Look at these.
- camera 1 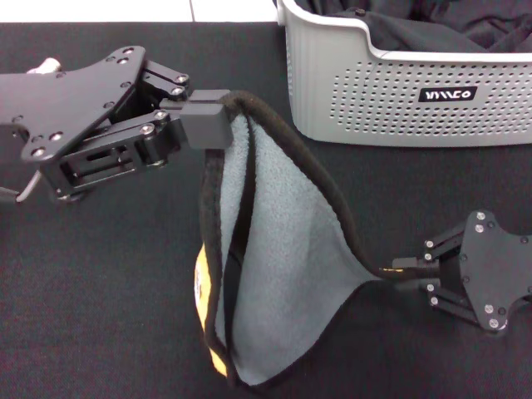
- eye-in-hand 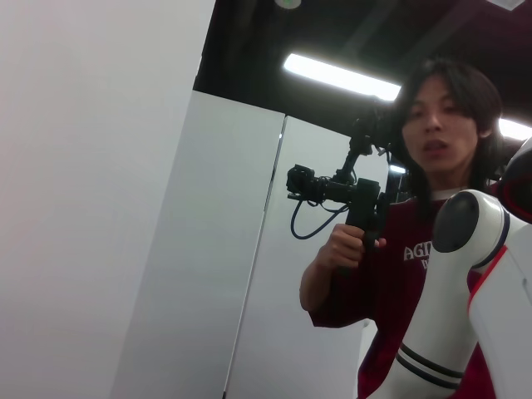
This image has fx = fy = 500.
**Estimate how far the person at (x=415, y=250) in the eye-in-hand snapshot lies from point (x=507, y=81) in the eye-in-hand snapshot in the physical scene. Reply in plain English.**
The straight-line distance between point (x=507, y=81) in the eye-in-hand snapshot and the person at (x=415, y=250) in the eye-in-hand snapshot is 2.79m.

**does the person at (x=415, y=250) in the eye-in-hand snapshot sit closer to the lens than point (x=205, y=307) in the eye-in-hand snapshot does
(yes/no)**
yes

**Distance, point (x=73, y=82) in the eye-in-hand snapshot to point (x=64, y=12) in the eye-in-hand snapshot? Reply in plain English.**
Going straight from point (x=73, y=82) in the eye-in-hand snapshot to point (x=64, y=12) in the eye-in-hand snapshot covers 0.12m.

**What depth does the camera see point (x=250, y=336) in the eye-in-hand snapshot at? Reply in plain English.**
The estimated depth of point (x=250, y=336) in the eye-in-hand snapshot from the camera is 1.36m.

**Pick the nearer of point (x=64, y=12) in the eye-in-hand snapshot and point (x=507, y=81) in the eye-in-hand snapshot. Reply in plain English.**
Comparing point (x=64, y=12) in the eye-in-hand snapshot and point (x=507, y=81) in the eye-in-hand snapshot, the smaller distance from the camera belongs to point (x=64, y=12) in the eye-in-hand snapshot.

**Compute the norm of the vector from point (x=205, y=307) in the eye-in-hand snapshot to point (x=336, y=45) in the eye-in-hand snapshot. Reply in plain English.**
From point (x=205, y=307) in the eye-in-hand snapshot to point (x=336, y=45) in the eye-in-hand snapshot it is 2.54m.

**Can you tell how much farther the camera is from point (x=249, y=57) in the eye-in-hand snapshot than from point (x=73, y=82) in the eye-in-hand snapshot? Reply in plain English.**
From the camera, point (x=249, y=57) in the eye-in-hand snapshot is more distant than point (x=73, y=82) in the eye-in-hand snapshot by 2.91m.

